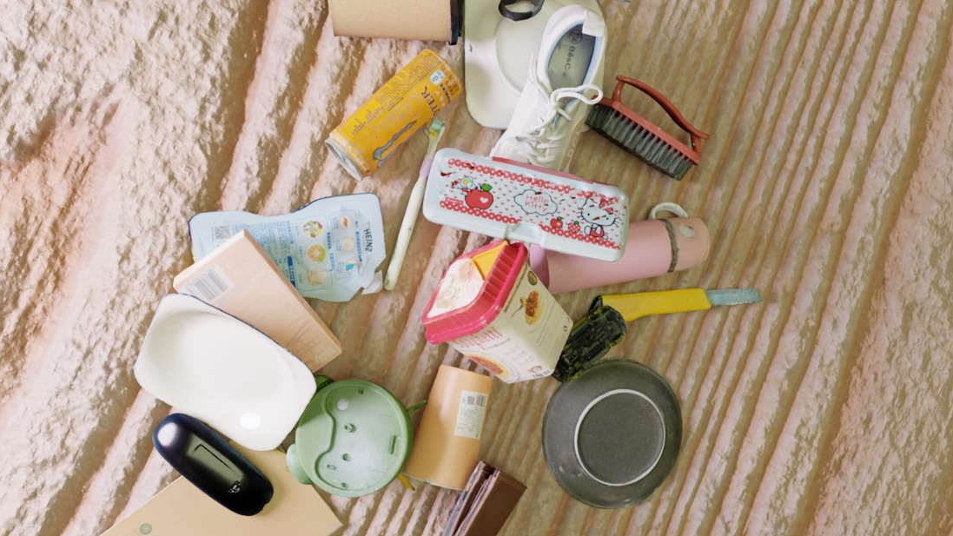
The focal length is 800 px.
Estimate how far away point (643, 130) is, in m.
0.859
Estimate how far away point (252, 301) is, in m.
0.779
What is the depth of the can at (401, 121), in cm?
82.3
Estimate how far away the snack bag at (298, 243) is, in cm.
81.5
